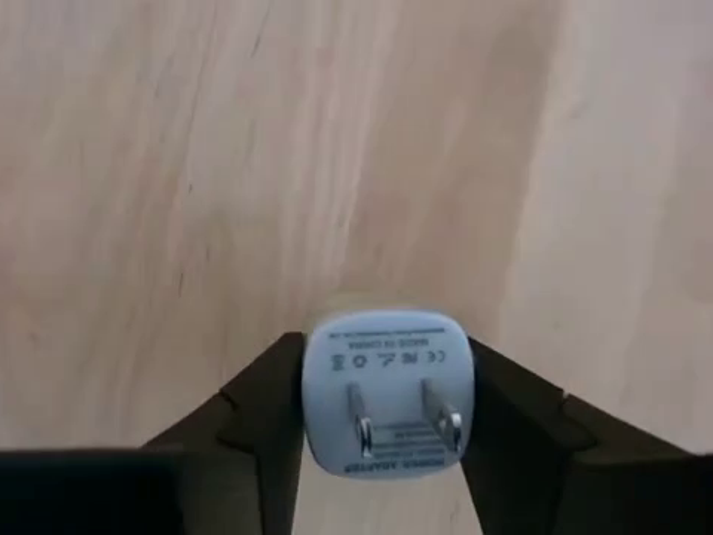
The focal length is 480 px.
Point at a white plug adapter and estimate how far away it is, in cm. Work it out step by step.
Pixel: (389, 358)
Edge pixels: (302, 394), (474, 394)
Size in the image = 474 - 302 = 172 px
Actual size ≈ 3.0 cm
Depth = focal length × actual size / size in the image = 480 × 3.0 / 172 = 8.4 cm
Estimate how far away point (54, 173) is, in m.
0.115
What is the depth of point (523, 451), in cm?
6.8
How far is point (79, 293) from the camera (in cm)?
11.7
